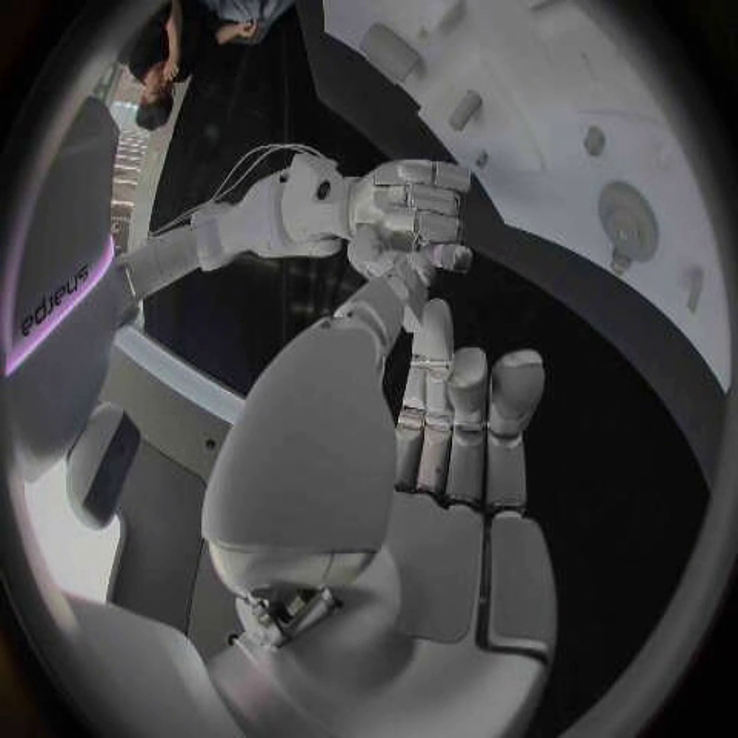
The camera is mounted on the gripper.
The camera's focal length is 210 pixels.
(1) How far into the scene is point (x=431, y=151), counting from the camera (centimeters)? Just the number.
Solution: 32.0
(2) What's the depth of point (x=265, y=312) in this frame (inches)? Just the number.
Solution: 53.9
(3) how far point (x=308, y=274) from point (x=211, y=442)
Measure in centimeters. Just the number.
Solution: 141.3
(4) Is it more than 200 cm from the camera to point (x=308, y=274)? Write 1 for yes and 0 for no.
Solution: 0
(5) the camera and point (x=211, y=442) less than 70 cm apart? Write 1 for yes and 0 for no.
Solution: 0
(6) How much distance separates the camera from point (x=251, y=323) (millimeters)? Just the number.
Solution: 1397
